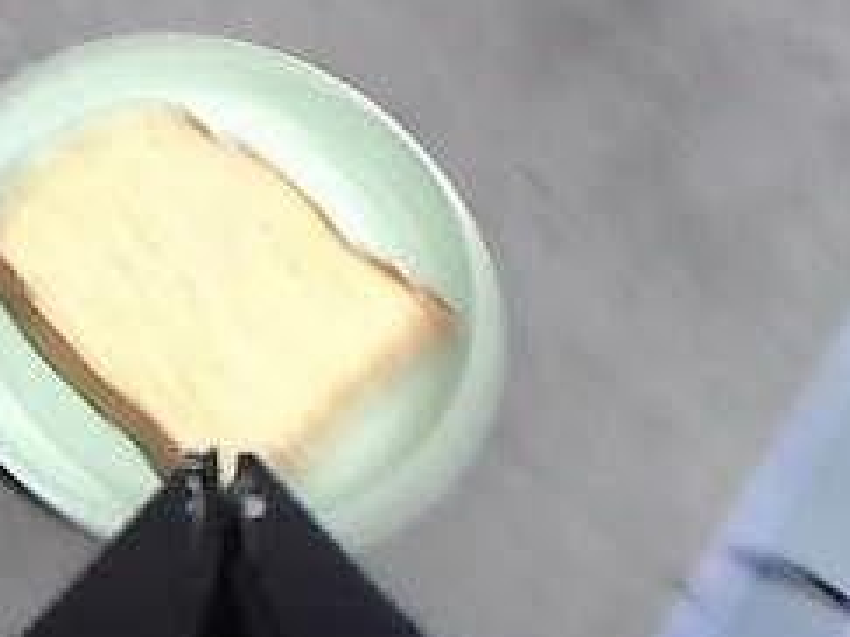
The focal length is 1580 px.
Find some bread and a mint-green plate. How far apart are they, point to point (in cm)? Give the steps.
Bread: pixel (152, 253), depth ≈ 55.5 cm
Mint-green plate: pixel (400, 446), depth ≈ 54.2 cm
Difference across the image ≈ 10.8 cm
Depth difference = 55.5 − 54.2 = 1.3 cm
Straight-line distance = √(difference across the image² + depth difference²) = √(10.8² + 1.3²) = 10.9 cm
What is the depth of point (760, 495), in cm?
55.5
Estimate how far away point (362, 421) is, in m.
0.544
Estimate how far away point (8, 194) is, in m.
0.573
